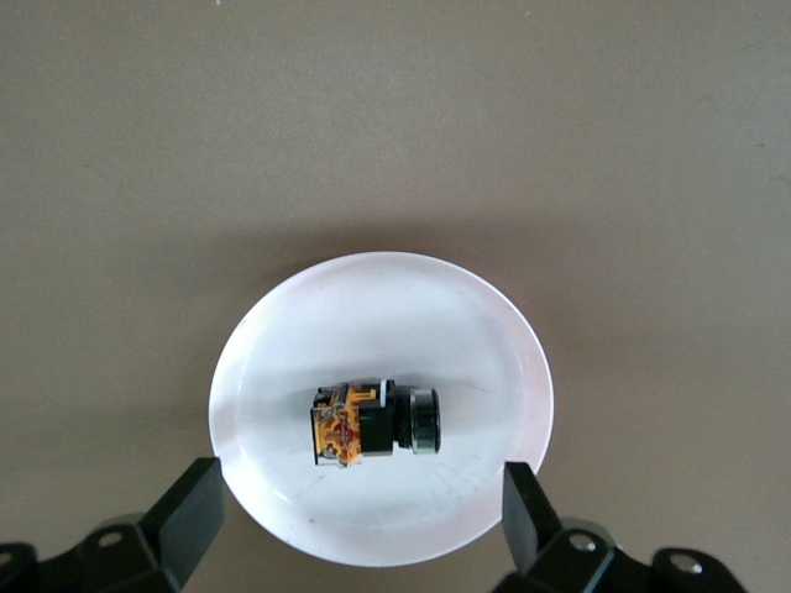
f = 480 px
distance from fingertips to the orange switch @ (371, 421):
0.08 m
